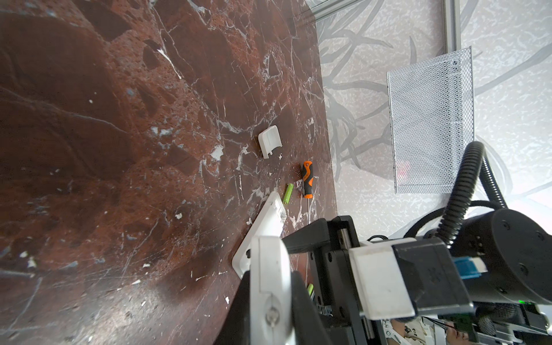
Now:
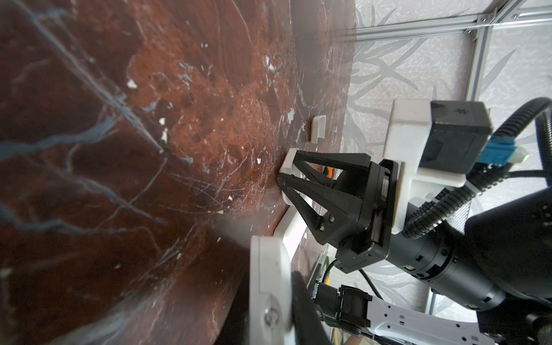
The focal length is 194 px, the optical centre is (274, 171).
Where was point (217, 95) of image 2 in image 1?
[90, 198]
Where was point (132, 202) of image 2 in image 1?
[11, 327]
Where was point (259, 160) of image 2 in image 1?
[179, 215]
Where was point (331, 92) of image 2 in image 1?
[285, 93]
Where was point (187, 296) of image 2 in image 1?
out of view
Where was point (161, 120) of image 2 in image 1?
[22, 254]
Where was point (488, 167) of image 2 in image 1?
moved
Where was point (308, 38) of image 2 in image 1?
[218, 72]
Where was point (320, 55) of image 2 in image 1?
[247, 74]
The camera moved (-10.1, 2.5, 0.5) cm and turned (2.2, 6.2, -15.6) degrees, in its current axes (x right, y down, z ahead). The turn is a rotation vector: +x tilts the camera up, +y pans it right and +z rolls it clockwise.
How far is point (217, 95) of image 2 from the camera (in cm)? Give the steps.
In image 1: (90, 198)
Lens distortion: small
With the camera's turn undone = (90, 198) rotated by (-2.2, -6.2, 15.6) degrees = (44, 149)
Disparity in x = 44 - 217 = -173 px
Pixels from centre = 44 - 274 = -230 px
Depth = (focal length × move right - pixels from centre × move ahead) / disparity = (194 × (-10.1) - (-230) × 0.5) / (-173) = (-1959.4 - (-115)) / (-173) = -1844.4 / (-173) = 10.7 cm
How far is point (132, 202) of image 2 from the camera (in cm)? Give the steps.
In image 1: (11, 327)
Lens distortion: small, but non-square pixels can throw off triangulation
Depth ≈ 7.3 cm
